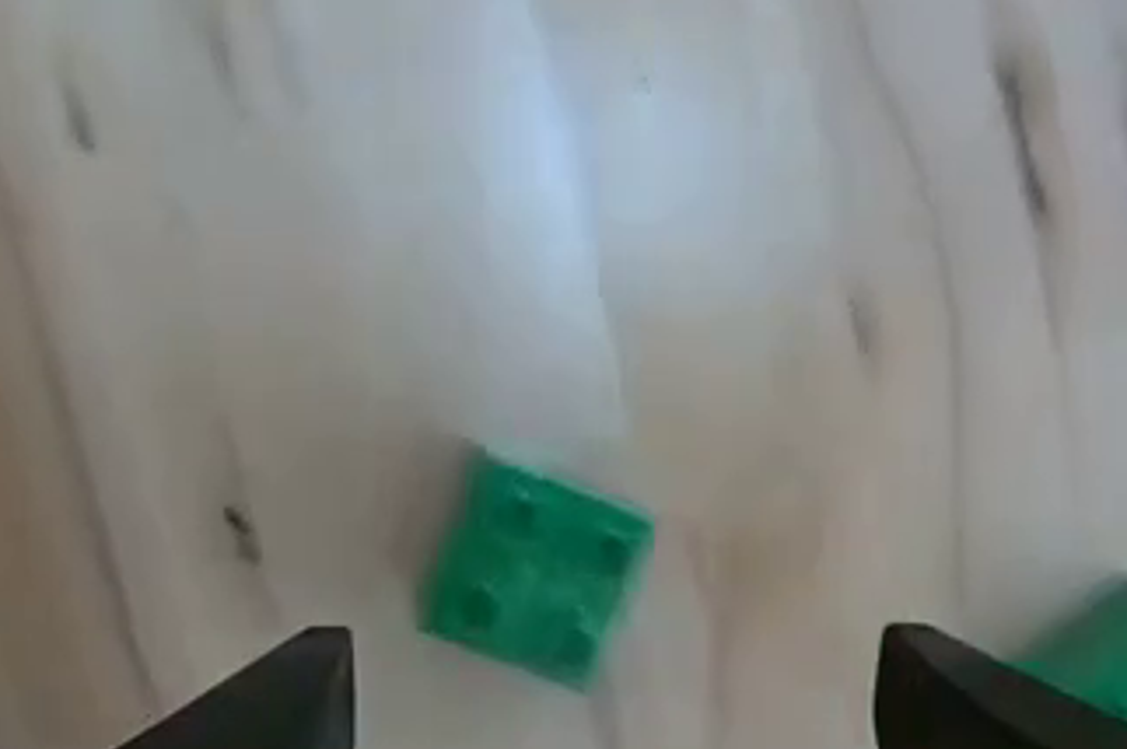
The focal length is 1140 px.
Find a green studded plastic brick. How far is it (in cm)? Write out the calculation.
Pixel: (544, 551)
Endpoints: (503, 658), (568, 484)
Size in pixels = sqrt((568 - 503)**2 + (658 - 484)**2) = 186 px
Actual size ~ 3.1 cm
Distance = focal length * actual size / size in pixels = 1140 * 3.1 / 186 = 19.0 cm
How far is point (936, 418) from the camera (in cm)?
21.0
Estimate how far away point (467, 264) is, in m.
0.201
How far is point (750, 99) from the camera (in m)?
0.199
